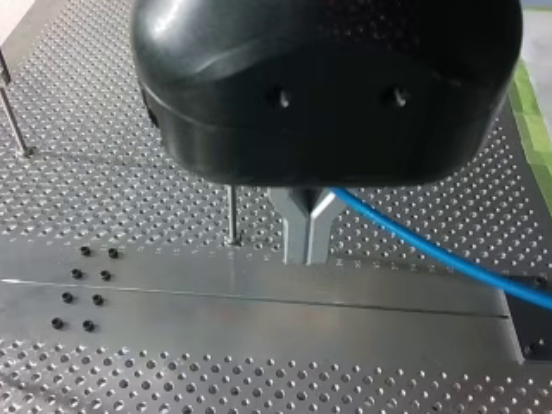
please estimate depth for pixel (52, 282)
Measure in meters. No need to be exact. 0.54
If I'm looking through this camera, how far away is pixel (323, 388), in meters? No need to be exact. 0.47
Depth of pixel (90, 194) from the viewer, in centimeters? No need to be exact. 63
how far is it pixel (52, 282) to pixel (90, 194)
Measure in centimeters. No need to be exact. 13
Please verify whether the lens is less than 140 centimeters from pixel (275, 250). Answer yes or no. Yes
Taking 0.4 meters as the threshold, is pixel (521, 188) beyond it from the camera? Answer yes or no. Yes
